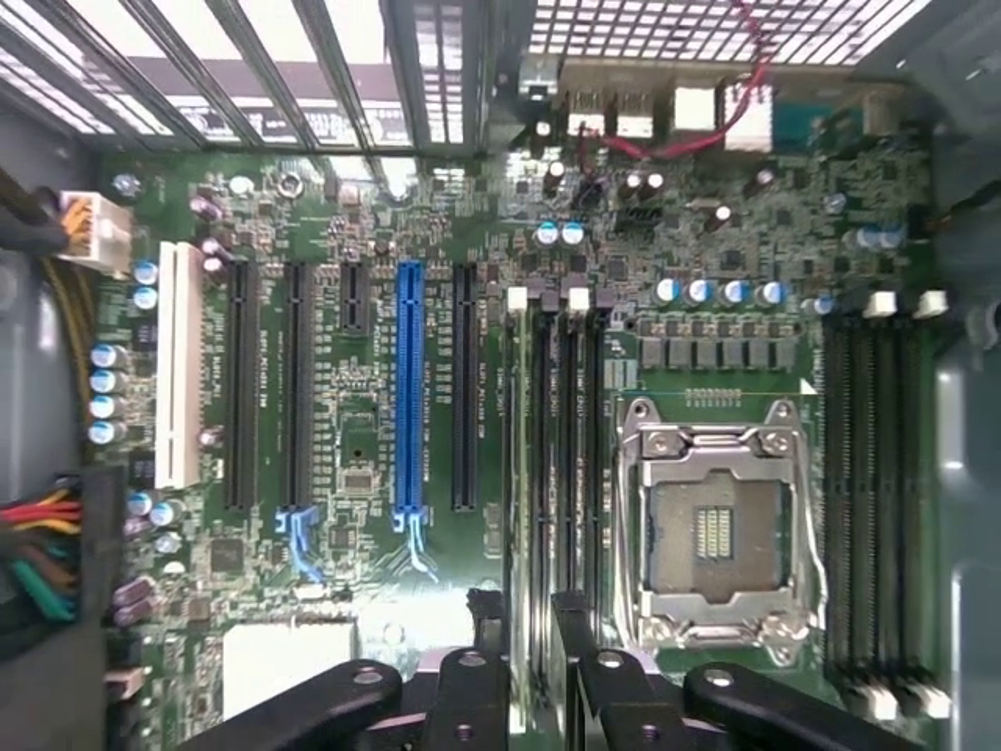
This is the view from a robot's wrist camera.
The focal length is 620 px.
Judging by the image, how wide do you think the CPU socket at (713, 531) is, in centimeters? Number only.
7.8
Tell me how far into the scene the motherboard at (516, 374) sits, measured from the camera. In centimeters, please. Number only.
23.3
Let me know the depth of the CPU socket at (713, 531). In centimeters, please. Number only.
23.4
